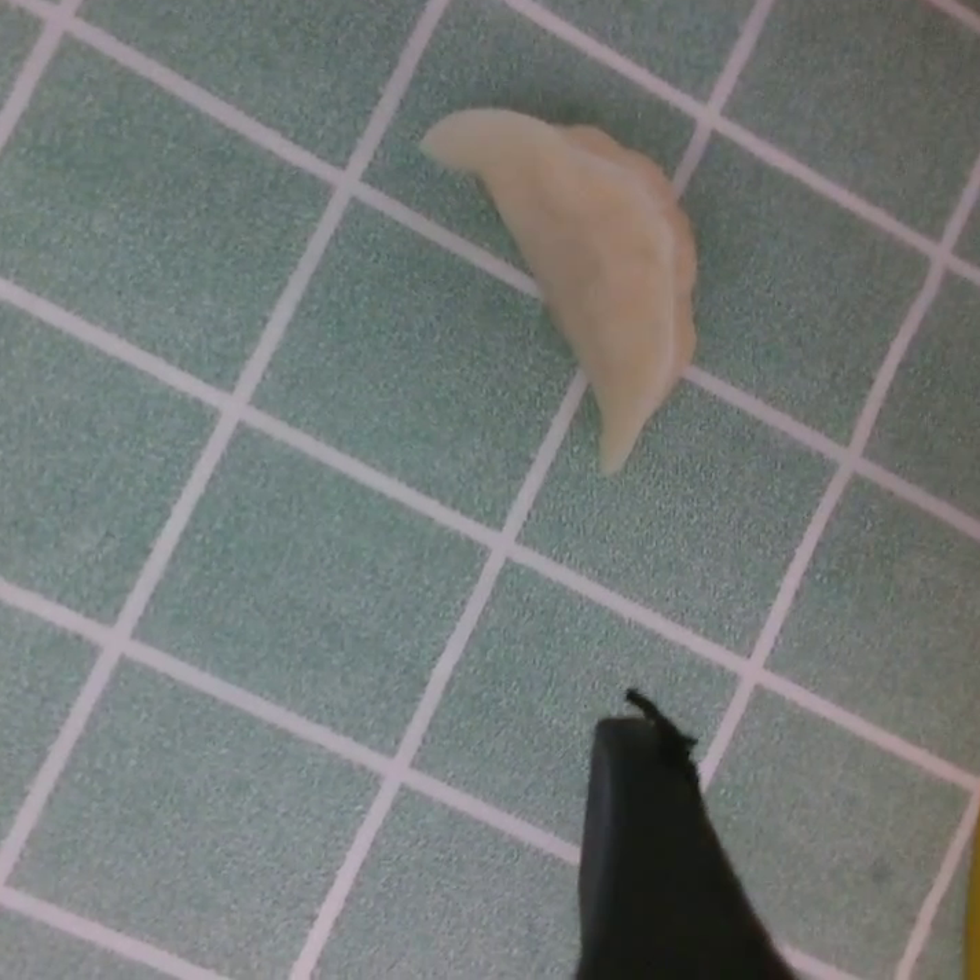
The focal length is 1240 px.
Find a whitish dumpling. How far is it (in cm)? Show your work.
Position in the image: (584, 201)
Edge pixels: (516, 112), (671, 391)
Size in the image = √((671 − 516)² + (391 − 112)²) = 319 px
Actual size ≈ 4.8 cm
Depth = focal length × actual size / size in the image = 1240 × 4.8 / 319 = 18.7 cm
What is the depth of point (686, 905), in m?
0.082
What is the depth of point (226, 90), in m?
0.191
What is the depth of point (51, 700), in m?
0.184
